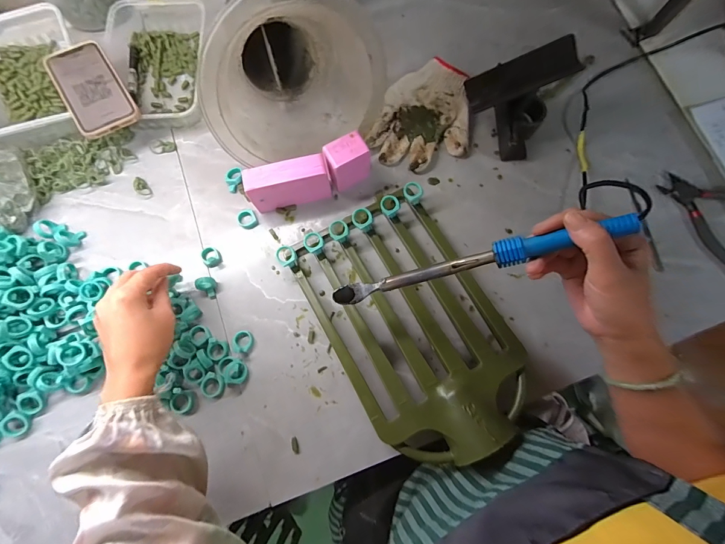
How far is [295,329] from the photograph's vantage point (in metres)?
0.456

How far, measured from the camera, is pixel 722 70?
0.595 m

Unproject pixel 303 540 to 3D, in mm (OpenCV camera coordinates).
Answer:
(-176, 802, 1024)

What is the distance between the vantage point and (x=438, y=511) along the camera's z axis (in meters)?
0.358

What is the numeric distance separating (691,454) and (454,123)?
18.83 inches

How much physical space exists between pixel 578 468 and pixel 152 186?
0.615m

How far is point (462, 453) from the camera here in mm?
366

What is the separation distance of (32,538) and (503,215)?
0.720 metres

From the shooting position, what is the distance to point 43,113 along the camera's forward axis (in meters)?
0.525

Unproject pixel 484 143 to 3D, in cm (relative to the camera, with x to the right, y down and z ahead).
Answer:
(19.1, -20.0, 53.5)

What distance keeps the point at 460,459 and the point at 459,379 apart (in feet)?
0.270

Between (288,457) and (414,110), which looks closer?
(288,457)

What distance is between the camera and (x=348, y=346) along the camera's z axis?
0.451 metres

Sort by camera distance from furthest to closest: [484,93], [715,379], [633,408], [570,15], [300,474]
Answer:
1. [715,379]
2. [570,15]
3. [484,93]
4. [300,474]
5. [633,408]

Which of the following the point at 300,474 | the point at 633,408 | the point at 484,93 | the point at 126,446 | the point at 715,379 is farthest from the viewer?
the point at 715,379

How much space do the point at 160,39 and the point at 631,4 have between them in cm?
83.6

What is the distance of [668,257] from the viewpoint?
48.7 centimetres

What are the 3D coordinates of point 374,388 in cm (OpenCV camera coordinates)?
(1.5, 14.7, 43.1)

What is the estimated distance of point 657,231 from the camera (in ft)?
1.623

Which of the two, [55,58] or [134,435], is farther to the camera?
[55,58]

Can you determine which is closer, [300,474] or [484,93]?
[300,474]

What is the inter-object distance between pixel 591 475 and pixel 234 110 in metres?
0.518

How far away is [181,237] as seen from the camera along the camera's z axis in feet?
1.617
